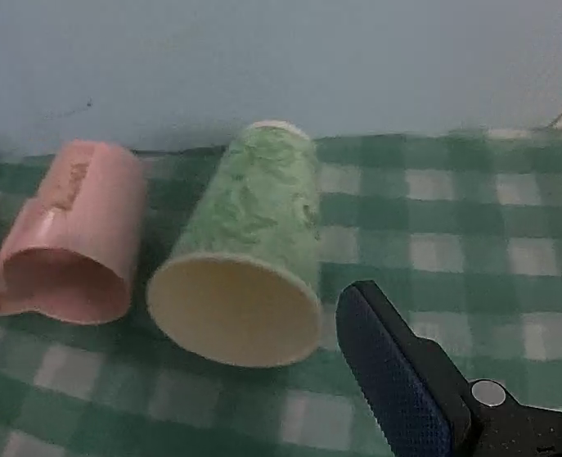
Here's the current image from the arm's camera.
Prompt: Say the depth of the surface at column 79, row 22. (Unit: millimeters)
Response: 300

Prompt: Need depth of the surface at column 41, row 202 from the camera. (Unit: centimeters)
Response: 25.3

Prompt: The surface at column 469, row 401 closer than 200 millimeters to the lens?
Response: yes

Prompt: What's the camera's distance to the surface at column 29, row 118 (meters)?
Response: 0.359

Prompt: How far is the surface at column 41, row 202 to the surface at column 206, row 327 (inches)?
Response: 4.4

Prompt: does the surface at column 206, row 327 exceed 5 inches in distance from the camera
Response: yes

